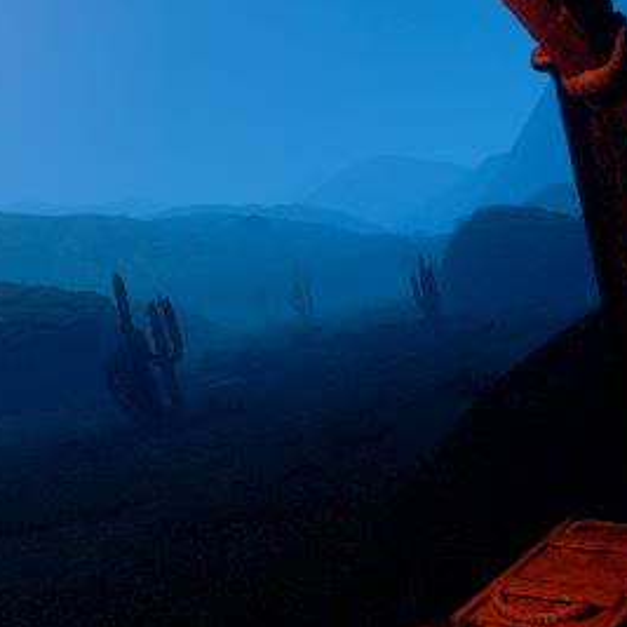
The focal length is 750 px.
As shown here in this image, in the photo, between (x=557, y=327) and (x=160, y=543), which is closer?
(x=160, y=543)

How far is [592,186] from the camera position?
124 inches

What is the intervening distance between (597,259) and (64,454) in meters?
16.6

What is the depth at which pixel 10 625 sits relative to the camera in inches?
323

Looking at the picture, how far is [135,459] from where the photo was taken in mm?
16171

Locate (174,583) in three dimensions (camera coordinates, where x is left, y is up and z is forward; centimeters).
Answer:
(149, -300, 829)

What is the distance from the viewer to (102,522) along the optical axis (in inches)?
459

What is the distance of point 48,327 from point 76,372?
218 centimetres

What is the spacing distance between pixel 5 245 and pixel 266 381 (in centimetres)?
6989

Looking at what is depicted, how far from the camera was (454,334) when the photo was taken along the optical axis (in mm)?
26542

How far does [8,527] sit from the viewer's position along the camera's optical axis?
12.5 meters

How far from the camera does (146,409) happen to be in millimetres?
20011

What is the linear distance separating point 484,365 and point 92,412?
13394 millimetres

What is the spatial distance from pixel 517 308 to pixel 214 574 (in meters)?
25.2

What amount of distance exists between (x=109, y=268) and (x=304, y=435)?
240ft

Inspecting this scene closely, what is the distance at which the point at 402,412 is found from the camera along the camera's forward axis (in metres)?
14.1

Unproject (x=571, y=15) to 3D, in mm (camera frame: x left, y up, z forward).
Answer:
(-936, 1050, 2722)

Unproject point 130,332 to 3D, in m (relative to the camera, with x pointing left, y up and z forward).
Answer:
(4.37, -0.61, 19.68)

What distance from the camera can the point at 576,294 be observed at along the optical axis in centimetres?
3254
